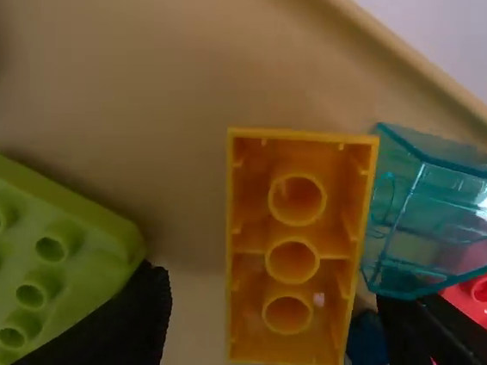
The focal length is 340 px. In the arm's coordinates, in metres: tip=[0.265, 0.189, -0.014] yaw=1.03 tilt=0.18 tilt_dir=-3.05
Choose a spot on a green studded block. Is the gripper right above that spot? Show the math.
Green studded block: at (83, 219)
Where the gripper would land: (273, 283)
Gap right in the image ≈ -0.047 m
Gap up in the image ≈ 0.022 m
Image right, in the arm's axes = (cos(yaw), sin(yaw)) = (cos(1.03), sin(1.03)) = (0.515, 0.857)
Image up, in the arm's axes = (-sin(yaw), cos(yaw)) = (-0.857, 0.515)
Move = gap right · image right + gap up · image up = -0.047 · (0.515, 0.857) + 0.022 · (-0.857, 0.515) = (-0.043, -0.029) m
Goal = tip + move = (0.265, 0.189) + (-0.043, -0.029) = (0.222, 0.160) m
Distance to move = √((-0.043)² + (-0.029)²) = 0.052 m
Lined up (within 0.02 m)? 0.052 ≥ 0.02, so no
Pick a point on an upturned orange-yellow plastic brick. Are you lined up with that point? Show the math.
Upturned orange-yellow plastic brick: at (292, 217)
Where the gripper would land: (273, 283)
Gap right in the image ≈ 0.005 m
Gap up in the image ≈ 0.028 m
Image right, in the arm's axes = (cos(yaw), sin(yaw)) = (cos(1.03), sin(1.03)) = (0.515, 0.857)
Image up, in the arm's axes = (-sin(yaw), cos(yaw)) = (-0.857, 0.515)
Move = gap right · image right + gap up · image up = 0.005 · (0.515, 0.857) + 0.028 · (-0.857, 0.515) = (-0.021, 0.019) m
Goal = tip + move = (0.265, 0.189) + (-0.021, 0.019) = (0.244, 0.208) m
Distance to move = √((-0.021)² + 0.019²) = 0.028 m
Lined up (within 0.02 m)? 0.028 ≥ 0.02, so no
